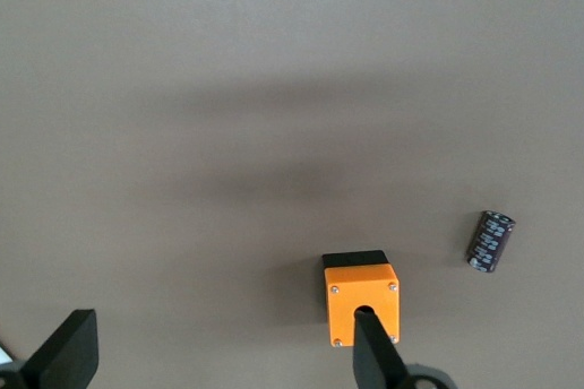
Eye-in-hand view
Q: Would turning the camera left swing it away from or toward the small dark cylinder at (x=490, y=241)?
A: away from
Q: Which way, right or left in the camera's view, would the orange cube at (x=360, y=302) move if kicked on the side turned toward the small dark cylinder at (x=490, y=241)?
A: left
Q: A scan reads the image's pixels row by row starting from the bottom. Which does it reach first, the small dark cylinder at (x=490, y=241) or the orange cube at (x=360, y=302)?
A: the orange cube
